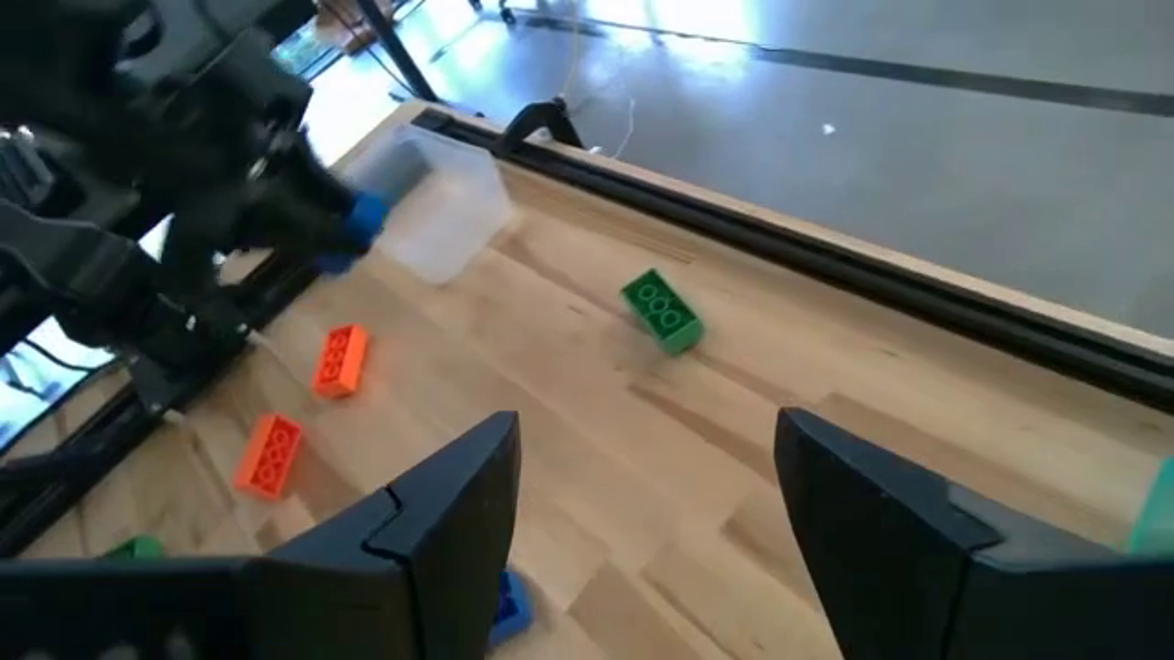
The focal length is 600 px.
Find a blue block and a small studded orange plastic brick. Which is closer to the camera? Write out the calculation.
Blue block: at (510, 620), depth: about 34.2 cm
Small studded orange plastic brick: at (276, 440), depth: about 49.6 cm
Compare the depths: 34.2 < 49.6
Closer: blue block
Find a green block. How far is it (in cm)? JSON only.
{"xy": [657, 305], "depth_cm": 43.9}
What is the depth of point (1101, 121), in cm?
144.7
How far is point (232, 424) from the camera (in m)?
0.565
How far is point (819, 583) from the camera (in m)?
0.090
